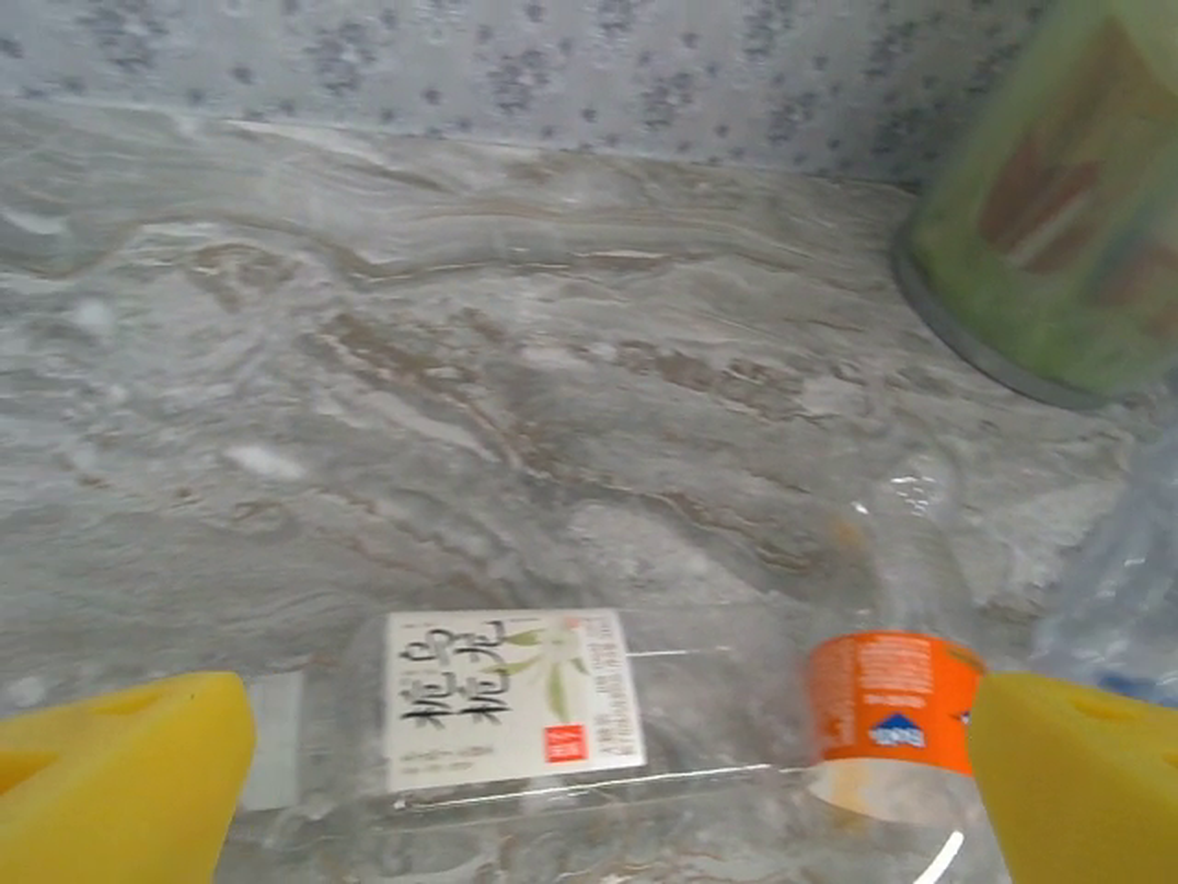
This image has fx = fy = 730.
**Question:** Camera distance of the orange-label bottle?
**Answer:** 25.7 cm

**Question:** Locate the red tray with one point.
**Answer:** No red tray in view, so I can't say.

